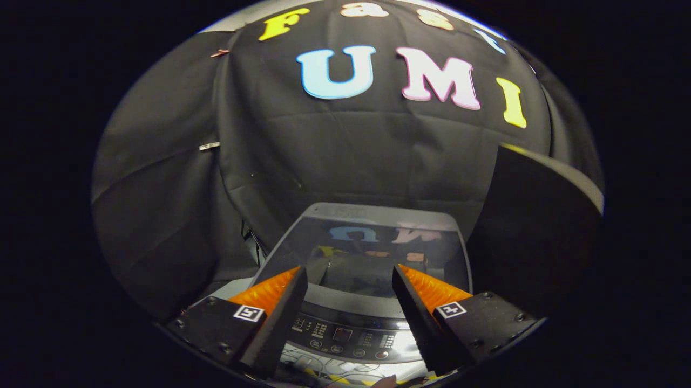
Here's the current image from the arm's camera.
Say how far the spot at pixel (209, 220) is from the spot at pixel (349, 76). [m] Best guess: 1.017 m.
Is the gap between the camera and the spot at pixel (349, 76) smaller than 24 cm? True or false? False
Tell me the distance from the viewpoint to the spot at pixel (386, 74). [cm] The depth is 49.4 cm.
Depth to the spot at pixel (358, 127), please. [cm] Approximately 61.7 cm.
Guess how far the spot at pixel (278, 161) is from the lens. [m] About 0.729 m from the camera.
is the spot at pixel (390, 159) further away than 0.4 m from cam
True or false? True
